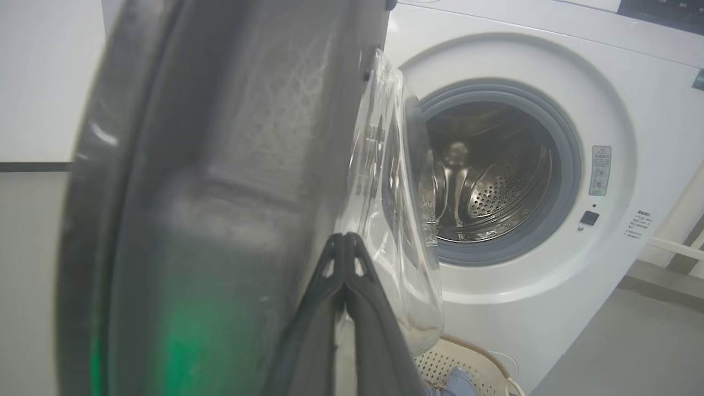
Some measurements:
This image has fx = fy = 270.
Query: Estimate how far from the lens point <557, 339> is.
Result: That's 51.2 cm.
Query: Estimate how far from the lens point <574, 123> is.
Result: That's 40.3 cm.
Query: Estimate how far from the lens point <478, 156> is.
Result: That's 48.4 cm.
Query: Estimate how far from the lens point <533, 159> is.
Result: That's 44.6 cm.
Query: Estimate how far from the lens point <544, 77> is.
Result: That's 39.2 cm.
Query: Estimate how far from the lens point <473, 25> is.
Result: That's 39.0 cm.
